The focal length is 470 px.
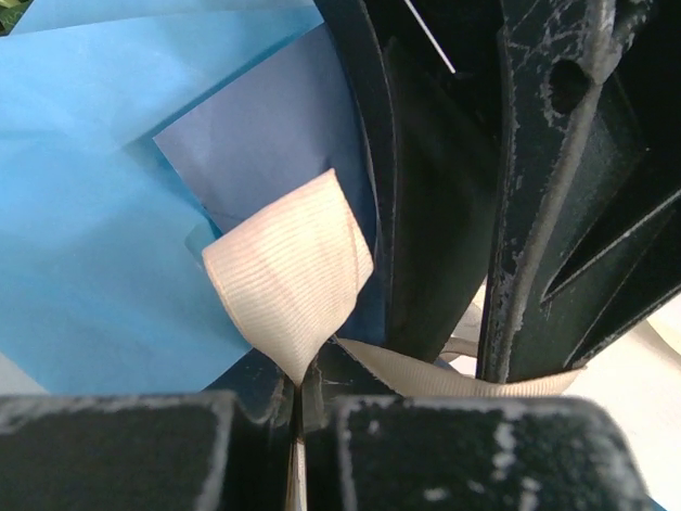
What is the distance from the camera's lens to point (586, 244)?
4.35 inches

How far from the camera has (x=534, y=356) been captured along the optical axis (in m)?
0.110

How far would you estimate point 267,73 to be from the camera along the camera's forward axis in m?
0.139

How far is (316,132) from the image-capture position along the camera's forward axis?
14.6 centimetres

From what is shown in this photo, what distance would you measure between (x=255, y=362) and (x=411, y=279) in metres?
0.060

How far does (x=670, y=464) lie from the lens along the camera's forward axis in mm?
257

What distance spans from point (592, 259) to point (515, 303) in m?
0.022

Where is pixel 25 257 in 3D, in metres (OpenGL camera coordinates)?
(-0.111, -0.001, -0.155)

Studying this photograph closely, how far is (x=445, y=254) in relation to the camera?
0.142 m

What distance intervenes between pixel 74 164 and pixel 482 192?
134mm

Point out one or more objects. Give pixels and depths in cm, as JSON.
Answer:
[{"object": "paper", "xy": [7, 202], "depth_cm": 14.9}]

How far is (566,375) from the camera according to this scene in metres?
0.116

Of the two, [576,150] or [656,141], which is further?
[656,141]

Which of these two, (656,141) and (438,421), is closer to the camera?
(438,421)

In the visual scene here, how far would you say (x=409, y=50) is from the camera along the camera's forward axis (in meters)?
0.127

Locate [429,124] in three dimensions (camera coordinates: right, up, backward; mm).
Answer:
(25, 37, -133)

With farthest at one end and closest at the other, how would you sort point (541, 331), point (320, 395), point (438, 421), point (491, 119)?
point (491, 119) → point (541, 331) → point (320, 395) → point (438, 421)

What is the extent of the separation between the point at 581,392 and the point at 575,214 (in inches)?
7.50
